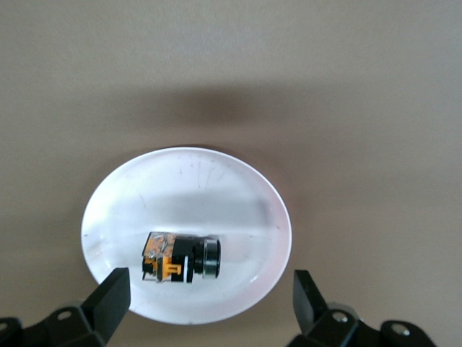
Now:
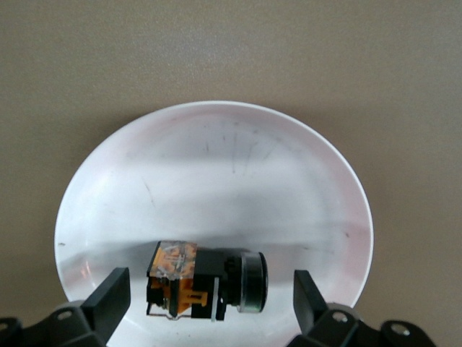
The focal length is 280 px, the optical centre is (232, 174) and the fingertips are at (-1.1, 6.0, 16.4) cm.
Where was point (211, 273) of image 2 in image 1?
[183, 254]
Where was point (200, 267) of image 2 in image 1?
[176, 250]
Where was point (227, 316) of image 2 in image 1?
[194, 280]
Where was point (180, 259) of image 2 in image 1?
[164, 244]
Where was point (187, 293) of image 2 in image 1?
[168, 266]
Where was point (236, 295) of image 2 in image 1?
[200, 267]
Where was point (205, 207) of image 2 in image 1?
[180, 209]
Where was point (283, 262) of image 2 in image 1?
[235, 244]
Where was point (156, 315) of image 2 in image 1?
[149, 280]
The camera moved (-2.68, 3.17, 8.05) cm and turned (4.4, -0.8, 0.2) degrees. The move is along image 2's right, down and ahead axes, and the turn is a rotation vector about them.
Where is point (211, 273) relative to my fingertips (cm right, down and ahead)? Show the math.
Match in image 1: (183, 254)
Lens distortion: small
Corrected for the turn = (183, 254) rotated by (-4.4, 0.8, -0.2) degrees = (186, 278)
Disparity in x = 186 - 211 = -25 px
Pixels from centre = 186 - 232 = -46 px
Depth = (focal length * move right - pixels from centre * move ahead) / disparity = (280 * (-2.68) - (-46) * 8.05) / (-25) = (-750.4 - (-370.3)) / (-25) = -380.1 / (-25) = 15.2 cm
Right of the camera = (x - centre x) * depth / focal length = (211 - 232) * 15.2 / 280 = -1.1 cm
Down from the camera = (y - centre y) * depth / focal length = (273 - 174) * 15.2 / 280 = 5.4 cm
Offset = (right, down, depth) - fingertips = (-1.1, 5.4, 15.2) - (-1.1, 6.0, 16.4) = (0.0, -0.6, -1.2) cm
Is that point where the fingertips would close? yes
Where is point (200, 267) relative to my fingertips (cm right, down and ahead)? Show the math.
Match in image 1: (176, 250)
Lens distortion: small
Corrected for the turn = (176, 250) rotated by (-4.4, 0.8, -0.2) degrees = (179, 274)
Disparity in x = 179 - 200 = -21 px
Pixels from centre = 179 - 232 = -53 px
Depth = (focal length * move right - pixels from centre * move ahead) / disparity = (280 * (-2.68) - (-53) * 8.05) / (-21) = (-750.4 - (-426.65)) / (-21) = -323.75 / (-21) = 15.4 cm
Right of the camera = (x - centre x) * depth / focal length = (200 - 232) * 15.4 / 280 = -1.8 cm
Down from the camera = (y - centre y) * depth / focal length = (267 - 174) * 15.4 / 280 = 5.1 cm
Offset = (right, down, depth) - fingertips = (-1.8, 5.1, 15.4) - (-1.1, 6.0, 16.4) = (-0.7, -0.9, -1.0) cm
Is that point where the fingertips would close? yes
